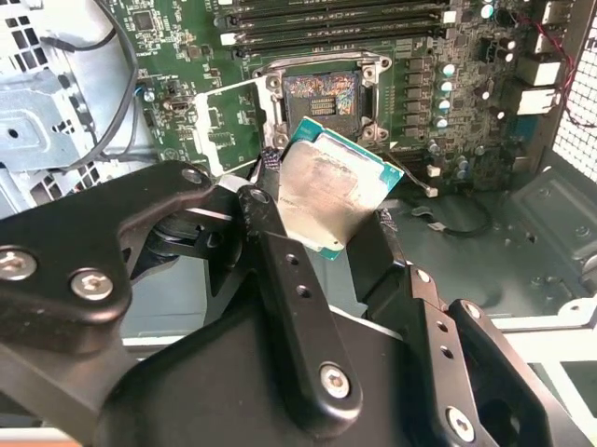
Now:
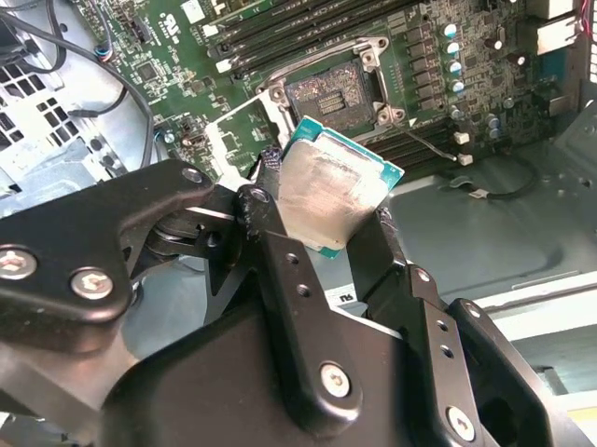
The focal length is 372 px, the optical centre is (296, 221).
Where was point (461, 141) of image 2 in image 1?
[432, 173]
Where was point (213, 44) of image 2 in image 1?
[222, 14]
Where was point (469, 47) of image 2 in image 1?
[460, 90]
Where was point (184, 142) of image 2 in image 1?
[165, 105]
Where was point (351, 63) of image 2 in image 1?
[351, 73]
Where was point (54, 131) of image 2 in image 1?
[20, 53]
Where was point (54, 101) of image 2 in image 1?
[27, 21]
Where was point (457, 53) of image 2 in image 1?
[448, 92]
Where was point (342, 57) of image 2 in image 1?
[345, 65]
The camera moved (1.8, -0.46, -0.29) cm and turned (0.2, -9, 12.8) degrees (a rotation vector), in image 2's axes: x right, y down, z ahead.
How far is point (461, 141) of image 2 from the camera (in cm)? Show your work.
In image 1: (432, 173)
Lens distortion: small
With the camera's turn undone = (432, 173) rotated by (-0.2, 9, -12.8) degrees = (487, 133)
Shift in x = 487 - 461 = 26 px
Pixels from centre = 487 - 296 = 191 px
Depth = (focal length * move right - pixels from centre * move ahead) / shift = (372 * 1.8 - 191 * (-0.29)) / 26 = (669.6 - (-55.39)) / 26 = 724.99 / 26 = 27.9 cm
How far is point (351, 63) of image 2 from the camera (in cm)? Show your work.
In image 1: (351, 73)
Lens distortion: small
With the camera's turn undone = (351, 73) rotated by (-0.2, 9, -12.8) degrees = (376, 55)
Shift in x = 376 - 351 = 25 px
Pixels from centre = 376 - 296 = 80 px
Depth = (focal length * move right - pixels from centre * move ahead) / shift = (372 * 1.8 - 80 * (-0.29)) / 25 = (669.6 - (-23.2)) / 25 = 692.8 / 25 = 27.7 cm
